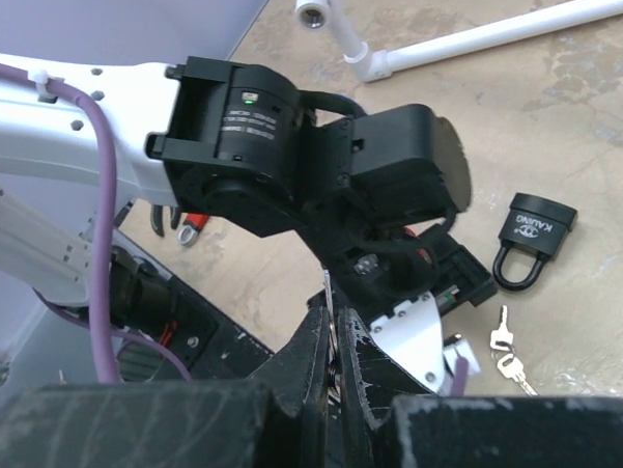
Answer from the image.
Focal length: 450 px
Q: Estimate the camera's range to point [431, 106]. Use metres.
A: About 0.536 m.
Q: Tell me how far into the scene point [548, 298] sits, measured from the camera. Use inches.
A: About 15.2 in.
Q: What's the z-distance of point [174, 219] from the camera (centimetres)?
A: About 69.6 cm.
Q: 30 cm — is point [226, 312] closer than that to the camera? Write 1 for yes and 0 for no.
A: 0
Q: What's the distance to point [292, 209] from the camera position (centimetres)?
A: About 24.8 cm.
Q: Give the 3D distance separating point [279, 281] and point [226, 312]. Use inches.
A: About 3.3 in.
